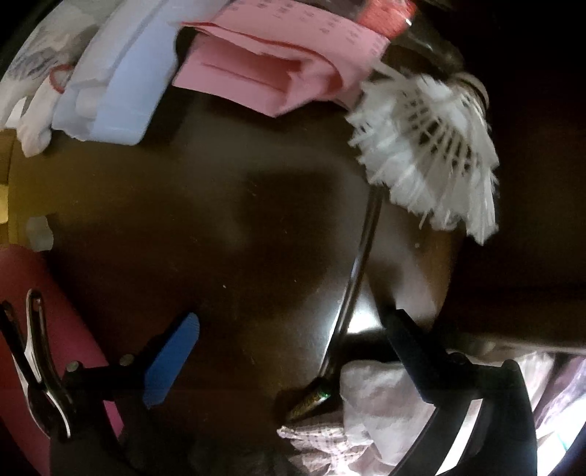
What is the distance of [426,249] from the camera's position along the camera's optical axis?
96mm

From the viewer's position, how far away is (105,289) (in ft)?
0.317

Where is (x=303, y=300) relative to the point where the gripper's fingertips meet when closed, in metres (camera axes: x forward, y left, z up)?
(-0.030, -0.004, 0.011)

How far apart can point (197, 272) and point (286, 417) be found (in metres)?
0.115

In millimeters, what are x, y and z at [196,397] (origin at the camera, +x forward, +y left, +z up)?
(117, 65, -104)

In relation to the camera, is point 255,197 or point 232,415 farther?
point 232,415

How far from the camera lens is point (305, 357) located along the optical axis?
0.354 feet

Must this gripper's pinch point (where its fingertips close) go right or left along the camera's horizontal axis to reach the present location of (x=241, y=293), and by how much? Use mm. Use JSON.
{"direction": "left", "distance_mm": 24}

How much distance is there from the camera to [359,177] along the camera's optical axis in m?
0.087

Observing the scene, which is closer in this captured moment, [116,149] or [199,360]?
[116,149]

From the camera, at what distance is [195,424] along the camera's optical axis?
0.127 m

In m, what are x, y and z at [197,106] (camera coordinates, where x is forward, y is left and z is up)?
(0.077, 0.041, 0.060)

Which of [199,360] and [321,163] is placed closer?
[321,163]

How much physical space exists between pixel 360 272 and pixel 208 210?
0.233 feet

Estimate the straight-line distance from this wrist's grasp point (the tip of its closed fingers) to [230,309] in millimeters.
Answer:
42

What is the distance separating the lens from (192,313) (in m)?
0.094

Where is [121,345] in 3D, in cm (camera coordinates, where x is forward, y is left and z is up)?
(10.6, 11.4, -6.7)

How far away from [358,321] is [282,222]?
6.1cm

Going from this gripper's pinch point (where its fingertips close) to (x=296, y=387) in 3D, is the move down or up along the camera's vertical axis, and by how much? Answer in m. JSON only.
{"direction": "down", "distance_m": 0.048}

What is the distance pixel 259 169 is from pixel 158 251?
60 mm

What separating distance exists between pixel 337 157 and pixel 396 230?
0.135 ft

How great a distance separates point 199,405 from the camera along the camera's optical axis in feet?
0.392

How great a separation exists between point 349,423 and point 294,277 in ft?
0.270

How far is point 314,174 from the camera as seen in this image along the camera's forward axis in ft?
0.284

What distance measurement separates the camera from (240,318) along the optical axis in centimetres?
10.1
